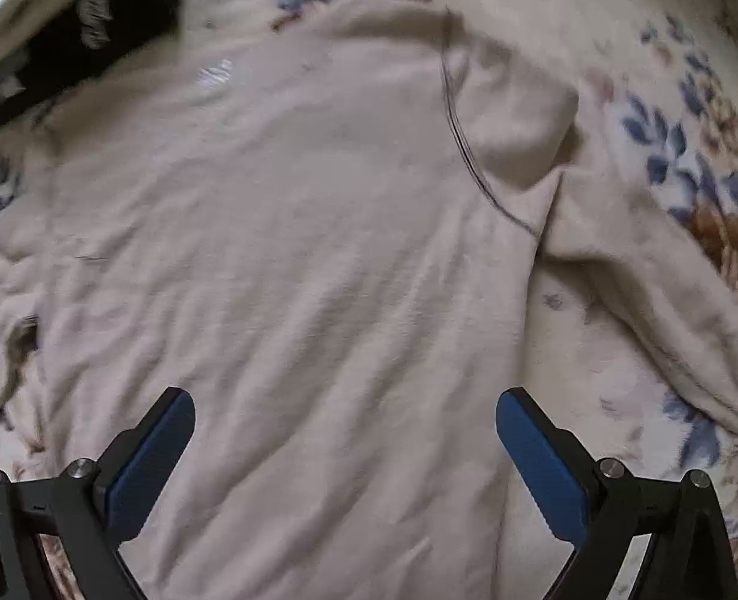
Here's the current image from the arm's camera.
From this vantage point, how far off is pixel (363, 448)? Use a full sentence.
Seen from the camera, pixel (363, 448) lies at a depth of 149 millimetres.
Which object lies further away from the lens, pixel (471, 536) or pixel (36, 367)? Use a full sentence.
Checking pixel (471, 536) against pixel (36, 367), the farther from the camera turns out to be pixel (36, 367).
what depth is pixel (231, 366) at
Use a full sentence.
The camera sees pixel (231, 366) at a depth of 155 millimetres.
Is the camera more than 300 millimetres away from pixel (174, 347)? Return a boolean.
False
does pixel (84, 362) sit further than 69 millimetres away from the lens
Return a boolean.
True
